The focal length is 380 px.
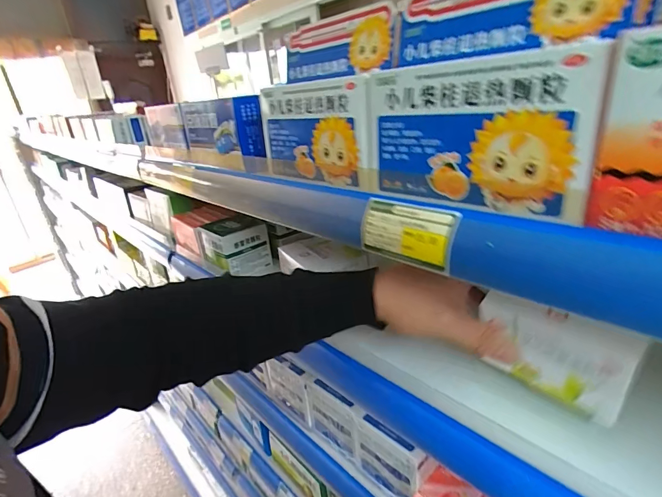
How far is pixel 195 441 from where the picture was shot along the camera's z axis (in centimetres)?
129.4

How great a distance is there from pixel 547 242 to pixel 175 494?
177.3cm

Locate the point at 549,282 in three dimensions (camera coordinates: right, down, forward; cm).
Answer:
(11.3, 1.8, 19.9)

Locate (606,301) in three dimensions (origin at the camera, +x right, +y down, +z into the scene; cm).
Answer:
(13.4, 2.6, 18.6)

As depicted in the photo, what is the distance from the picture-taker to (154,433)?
1.664 m

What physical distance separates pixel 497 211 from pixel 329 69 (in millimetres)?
204

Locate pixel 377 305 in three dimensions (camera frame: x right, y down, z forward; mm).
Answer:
(38, 47, 317)

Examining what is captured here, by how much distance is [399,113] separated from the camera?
0.832ft

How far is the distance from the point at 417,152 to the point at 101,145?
87.5cm

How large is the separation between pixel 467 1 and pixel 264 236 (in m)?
0.427

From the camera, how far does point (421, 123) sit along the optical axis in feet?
0.798

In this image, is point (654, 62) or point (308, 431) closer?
point (654, 62)

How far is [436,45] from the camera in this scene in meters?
0.259

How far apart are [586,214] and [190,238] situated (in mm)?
580

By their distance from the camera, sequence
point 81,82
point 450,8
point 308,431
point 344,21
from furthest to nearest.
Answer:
1. point 81,82
2. point 308,431
3. point 344,21
4. point 450,8

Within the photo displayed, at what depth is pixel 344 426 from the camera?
47.9 centimetres

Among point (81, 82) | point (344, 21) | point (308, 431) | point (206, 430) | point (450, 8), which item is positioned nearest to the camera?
point (450, 8)

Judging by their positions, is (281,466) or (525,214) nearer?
(525,214)

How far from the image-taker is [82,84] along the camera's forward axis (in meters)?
2.168

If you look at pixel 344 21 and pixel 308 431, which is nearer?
pixel 344 21

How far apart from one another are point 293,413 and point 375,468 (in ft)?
0.496

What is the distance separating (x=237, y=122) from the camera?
0.414 meters

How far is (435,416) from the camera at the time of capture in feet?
1.034
